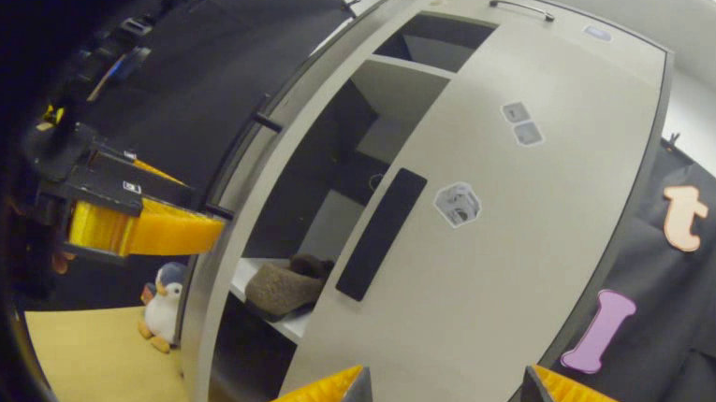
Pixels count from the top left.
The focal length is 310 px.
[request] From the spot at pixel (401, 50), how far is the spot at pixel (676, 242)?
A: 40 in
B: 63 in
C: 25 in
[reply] A
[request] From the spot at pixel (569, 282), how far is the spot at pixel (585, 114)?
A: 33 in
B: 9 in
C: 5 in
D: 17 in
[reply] B
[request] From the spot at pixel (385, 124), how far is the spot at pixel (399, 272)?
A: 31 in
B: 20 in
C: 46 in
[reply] B
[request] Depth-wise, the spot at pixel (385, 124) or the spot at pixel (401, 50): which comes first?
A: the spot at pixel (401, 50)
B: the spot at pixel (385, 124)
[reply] A
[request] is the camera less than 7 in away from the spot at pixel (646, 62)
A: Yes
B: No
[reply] B
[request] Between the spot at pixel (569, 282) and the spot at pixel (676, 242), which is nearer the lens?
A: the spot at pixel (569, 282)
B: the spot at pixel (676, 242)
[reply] A
